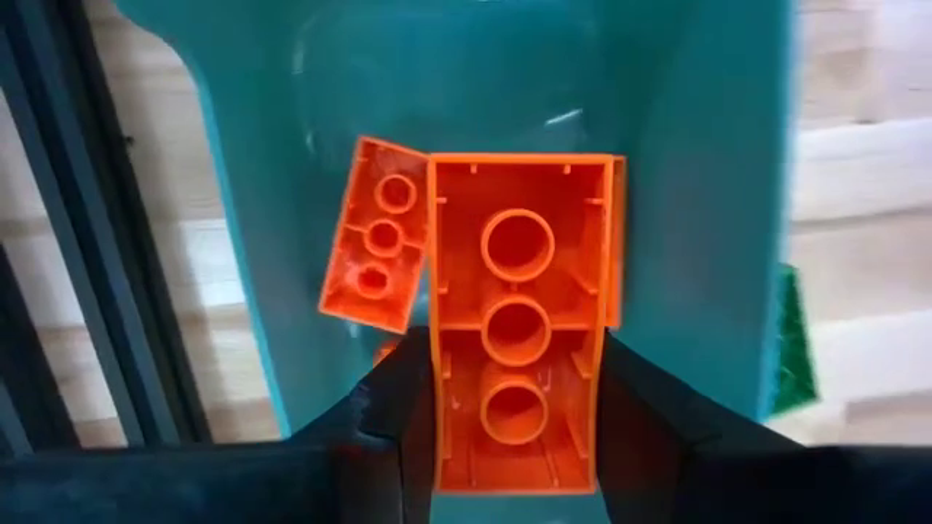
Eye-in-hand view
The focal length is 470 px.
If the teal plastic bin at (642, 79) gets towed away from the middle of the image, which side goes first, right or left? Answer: right
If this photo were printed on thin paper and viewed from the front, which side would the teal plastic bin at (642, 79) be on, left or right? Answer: right
